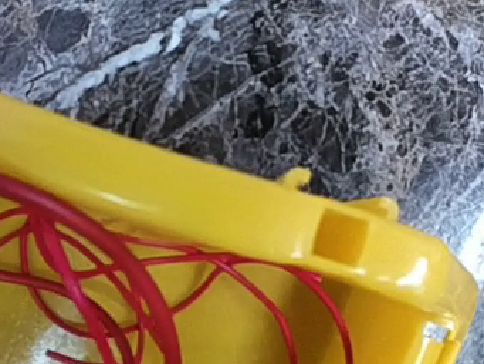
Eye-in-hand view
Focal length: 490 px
Tell me the distance between the camera and point x=437, y=346. Give it in millimeters. Leave out the unit.
Answer:
103
what is distance between point x=111, y=277 and the end yellow bin at x=151, y=181
Give it in millimeters. Leave out the unit.
Answer:
80
Give the depth of the end yellow bin at x=151, y=181 relative to the camera. Give it in millimeters. Leave out the unit.
Answer:
63
In three-dimensional space, how far apart are point x=414, y=3 and point x=16, y=60? Give it in millimeters. Leave out the unit.
Answer:
133
How long would a straight line from point x=336, y=144 to point x=119, y=41 be? Give it in millimeters. Leave out the unit.
Answer:
73
Depth estimate for point x=193, y=26, please. Give it in millimeters. Leave out the unit.
Answer:
144
